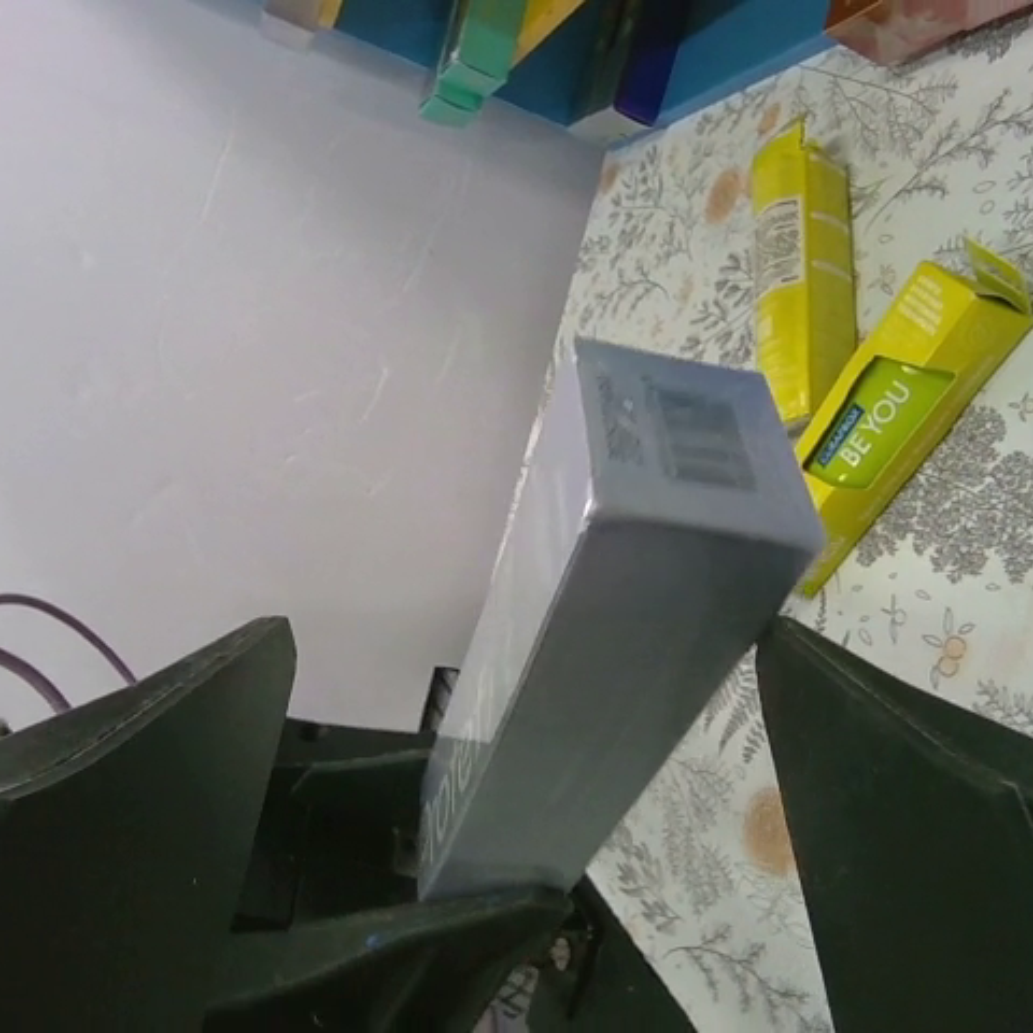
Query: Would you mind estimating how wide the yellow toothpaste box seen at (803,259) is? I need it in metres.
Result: approx. 0.047 meters
